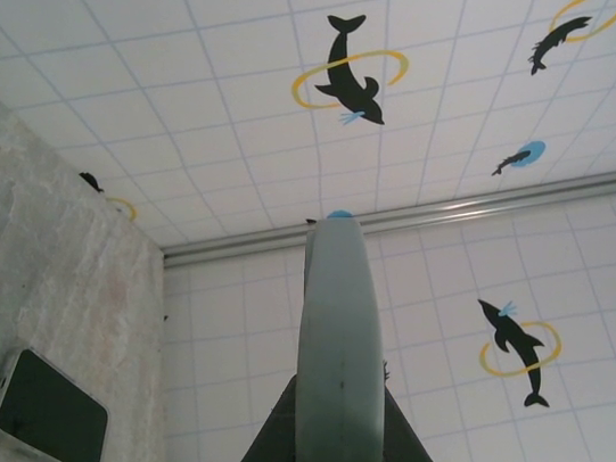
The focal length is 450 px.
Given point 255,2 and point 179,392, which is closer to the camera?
point 255,2

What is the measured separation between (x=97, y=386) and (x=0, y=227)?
20.4cm

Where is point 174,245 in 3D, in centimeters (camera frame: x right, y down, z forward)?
(-23.4, 2.5, 80.0)

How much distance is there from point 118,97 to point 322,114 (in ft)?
0.731

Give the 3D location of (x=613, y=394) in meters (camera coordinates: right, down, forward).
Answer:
(0.476, 0.255, 0.661)

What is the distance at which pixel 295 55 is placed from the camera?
449 millimetres

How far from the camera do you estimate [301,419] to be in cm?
6.5

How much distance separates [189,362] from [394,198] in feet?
1.448

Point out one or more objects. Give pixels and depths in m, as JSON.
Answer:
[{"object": "phone case", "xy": [341, 356], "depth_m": 0.067}]

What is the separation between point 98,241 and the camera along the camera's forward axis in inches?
21.79

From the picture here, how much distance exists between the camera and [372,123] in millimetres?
566

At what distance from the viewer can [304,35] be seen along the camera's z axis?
43.0 cm

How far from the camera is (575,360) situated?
0.686 metres

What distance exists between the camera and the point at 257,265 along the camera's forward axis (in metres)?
0.805

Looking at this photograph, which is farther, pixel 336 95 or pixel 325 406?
pixel 336 95

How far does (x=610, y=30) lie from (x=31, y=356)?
65.9 cm

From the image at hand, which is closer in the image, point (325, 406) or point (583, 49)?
point (325, 406)

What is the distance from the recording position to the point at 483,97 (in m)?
0.545
